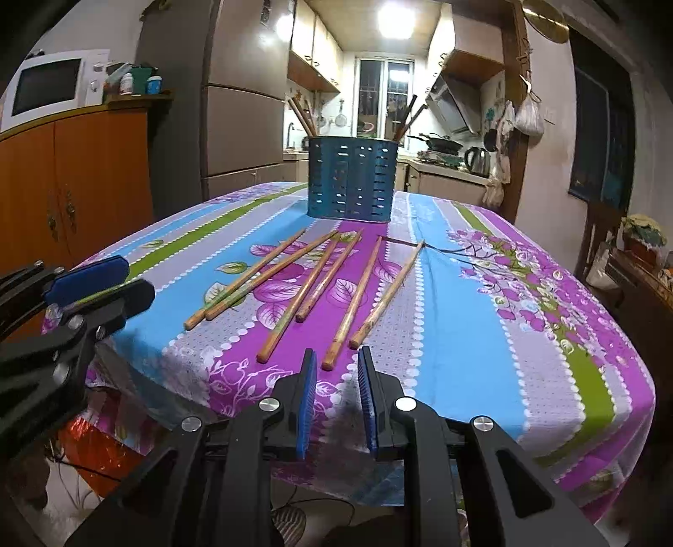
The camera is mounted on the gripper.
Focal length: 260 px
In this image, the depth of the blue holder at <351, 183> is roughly 39.8 cm.
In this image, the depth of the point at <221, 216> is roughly 44.5 cm.
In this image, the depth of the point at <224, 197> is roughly 61.2 cm.
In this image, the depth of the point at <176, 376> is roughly 14.5 cm.
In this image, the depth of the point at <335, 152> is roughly 37.6 cm.
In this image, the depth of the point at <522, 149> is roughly 100.0 cm.
